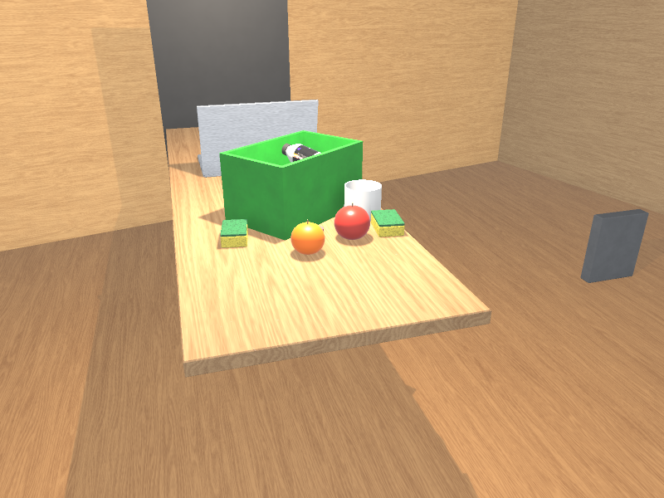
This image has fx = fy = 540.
Measured in 3D, the distance from the mug @ (363, 197) to the sponge @ (234, 233) is 0.32m.
In terms of distance to the camera, between the mug @ (363, 197) and the surface at (562, 337) the larger belongs to the surface at (562, 337).
Between the surface at (311, 257) and the surface at (325, 220), the nearer to the camera turns out to be the surface at (311, 257).
Looking through the camera, the sponge @ (234, 233) is about 1.18m away.
The picture puts the surface at (290, 257) at a depth of 1.15m.
Seen from the camera, of the surface at (223, 131) and the surface at (601, 442) the further one is the surface at (601, 442).
The surface at (241, 183) is at a depth of 1.26m.
